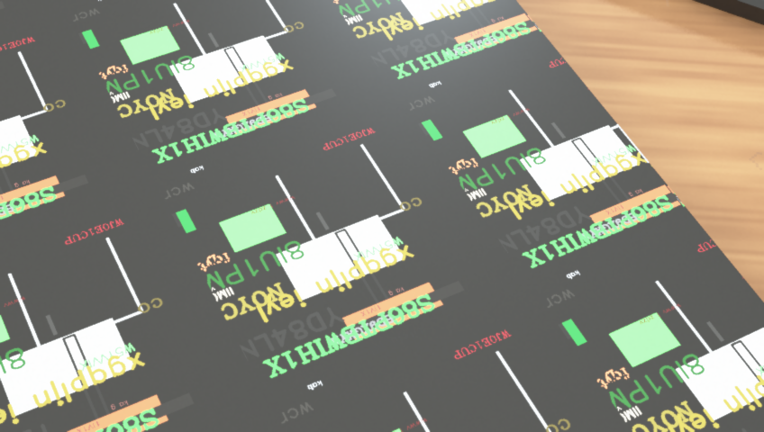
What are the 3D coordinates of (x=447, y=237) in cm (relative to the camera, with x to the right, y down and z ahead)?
(1.5, 0.5, 27.5)

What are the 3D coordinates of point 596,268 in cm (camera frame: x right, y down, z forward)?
(4.7, 1.2, 27.2)

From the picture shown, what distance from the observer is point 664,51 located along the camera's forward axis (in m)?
0.333

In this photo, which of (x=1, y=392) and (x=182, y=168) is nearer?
(x=1, y=392)

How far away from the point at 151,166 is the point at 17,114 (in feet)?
0.119

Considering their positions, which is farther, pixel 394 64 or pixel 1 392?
pixel 394 64

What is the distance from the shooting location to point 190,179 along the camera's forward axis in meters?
0.282

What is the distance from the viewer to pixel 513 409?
0.250 m

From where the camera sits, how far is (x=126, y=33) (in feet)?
1.014

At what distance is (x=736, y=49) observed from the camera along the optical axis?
0.335 metres

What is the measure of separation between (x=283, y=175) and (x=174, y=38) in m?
0.052

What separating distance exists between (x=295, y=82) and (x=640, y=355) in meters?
0.106

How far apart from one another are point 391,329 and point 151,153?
0.072 meters

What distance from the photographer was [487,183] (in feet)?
0.936

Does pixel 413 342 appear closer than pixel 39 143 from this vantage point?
Yes

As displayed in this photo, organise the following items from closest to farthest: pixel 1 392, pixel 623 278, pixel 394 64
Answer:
1. pixel 1 392
2. pixel 623 278
3. pixel 394 64

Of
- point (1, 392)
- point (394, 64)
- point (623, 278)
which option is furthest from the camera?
point (394, 64)

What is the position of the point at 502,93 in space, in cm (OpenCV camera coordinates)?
(2.9, -3.0, 30.2)

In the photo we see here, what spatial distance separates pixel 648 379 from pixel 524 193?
5.3 cm

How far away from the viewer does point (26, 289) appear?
0.861 ft

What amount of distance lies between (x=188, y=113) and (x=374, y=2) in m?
0.060

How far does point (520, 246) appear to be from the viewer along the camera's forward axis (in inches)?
10.82

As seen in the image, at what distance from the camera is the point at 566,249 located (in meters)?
0.275
